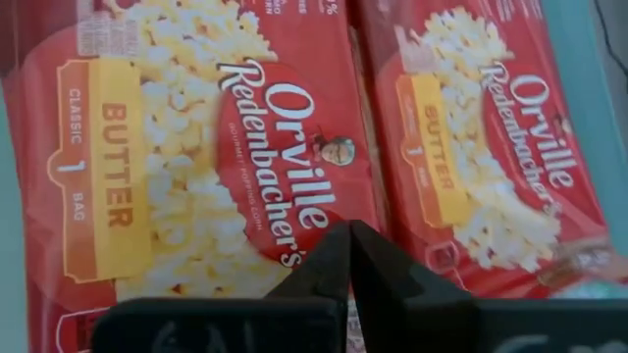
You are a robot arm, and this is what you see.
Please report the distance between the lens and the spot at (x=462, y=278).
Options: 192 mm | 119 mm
119 mm
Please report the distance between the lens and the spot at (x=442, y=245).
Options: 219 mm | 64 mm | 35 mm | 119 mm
119 mm
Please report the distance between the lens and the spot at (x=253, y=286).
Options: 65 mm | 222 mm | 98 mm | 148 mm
98 mm
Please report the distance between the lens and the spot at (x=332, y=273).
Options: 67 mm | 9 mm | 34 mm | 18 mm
67 mm
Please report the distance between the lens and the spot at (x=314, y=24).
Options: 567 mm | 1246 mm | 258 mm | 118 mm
118 mm
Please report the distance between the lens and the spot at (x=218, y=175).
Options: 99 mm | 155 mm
99 mm
